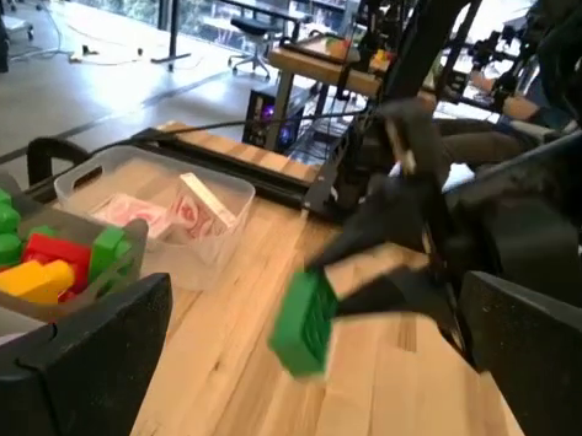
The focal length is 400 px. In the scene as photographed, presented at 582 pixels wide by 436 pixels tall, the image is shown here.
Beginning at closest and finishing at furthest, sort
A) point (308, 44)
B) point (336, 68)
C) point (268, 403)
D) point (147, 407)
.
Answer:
1. point (147, 407)
2. point (268, 403)
3. point (336, 68)
4. point (308, 44)

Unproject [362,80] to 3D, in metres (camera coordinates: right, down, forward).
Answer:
(0.313, -0.604, 1.755)

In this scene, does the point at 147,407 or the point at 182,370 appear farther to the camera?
the point at 182,370

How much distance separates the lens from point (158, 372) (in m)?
0.349

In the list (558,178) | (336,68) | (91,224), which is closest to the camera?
(558,178)

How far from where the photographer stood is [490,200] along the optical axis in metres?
0.230

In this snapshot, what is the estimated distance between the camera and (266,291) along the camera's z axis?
1.536 feet

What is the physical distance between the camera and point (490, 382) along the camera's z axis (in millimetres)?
425

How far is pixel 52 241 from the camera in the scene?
38.0cm

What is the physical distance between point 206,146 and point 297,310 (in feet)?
1.943

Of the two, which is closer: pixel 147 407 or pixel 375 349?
pixel 147 407

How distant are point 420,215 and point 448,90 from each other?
1974 mm

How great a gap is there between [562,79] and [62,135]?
2826 millimetres

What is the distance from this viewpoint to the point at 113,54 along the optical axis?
414.2 cm

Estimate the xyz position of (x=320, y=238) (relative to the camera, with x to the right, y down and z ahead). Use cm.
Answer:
(4.3, 3.1, 59.0)

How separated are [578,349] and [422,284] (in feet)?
0.621

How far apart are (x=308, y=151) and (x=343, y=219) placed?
2148 millimetres

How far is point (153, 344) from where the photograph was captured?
0.094 metres

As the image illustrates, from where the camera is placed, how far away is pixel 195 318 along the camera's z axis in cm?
41.0

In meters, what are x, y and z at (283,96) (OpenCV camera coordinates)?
(-0.036, -0.587, 1.926)

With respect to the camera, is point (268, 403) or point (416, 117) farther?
point (268, 403)

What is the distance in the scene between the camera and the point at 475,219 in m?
0.229

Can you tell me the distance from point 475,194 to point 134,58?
183.69 inches
